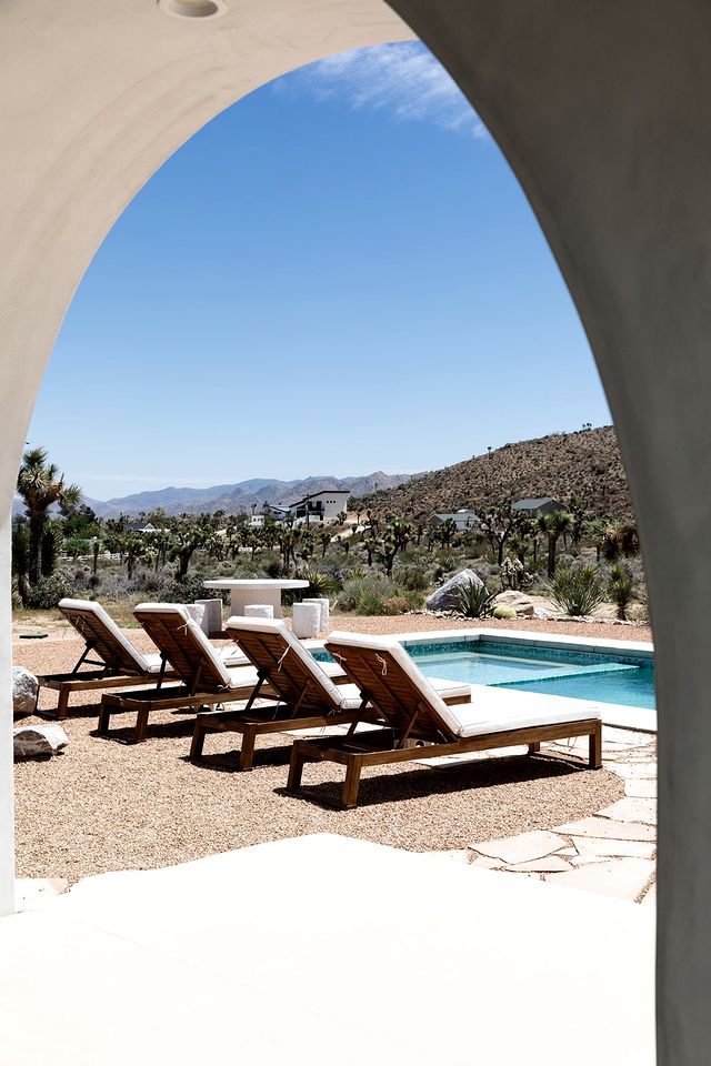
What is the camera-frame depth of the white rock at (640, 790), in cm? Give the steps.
Opposite edges: (624, 788), (657, 788)
True size across the line of sight ≈ 20.4 cm
Apparent size = 657 − 624 = 33 px
Focal length ≈ 1020 px
Depth = focal length × true size ÷ apparent size = 1020 × 20.4 ÷ 33 = 630.5 cm
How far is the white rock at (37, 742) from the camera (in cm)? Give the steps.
Opposite edges: (13, 744), (68, 738)
True size across the line of sight ≈ 38.1 cm
Apparent size = √((68 − 13)² + (744 − 738)²) = 55 px
Depth = focal length × true size ÷ apparent size = 1020 × 38.1 ÷ 55 = 706.6 cm
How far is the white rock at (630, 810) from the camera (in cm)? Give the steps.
Opposite edges: (596, 813), (656, 816)
True size across the line of sight ≈ 34.3 cm
Apparent size = √((656 − 596)² + (816 − 813)²) = 60 px
Depth = focal length × true size ÷ apparent size = 1020 × 34.3 ÷ 60 = 583.1 cm
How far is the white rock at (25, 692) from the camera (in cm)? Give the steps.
Opposite edges: (22, 666), (22, 718)
True size across the line of sight ≈ 41.4 cm
Apparent size = 718 − 666 = 52 px
Depth = focal length × true size ÷ apparent size = 1020 × 41.4 ÷ 52 = 812.1 cm
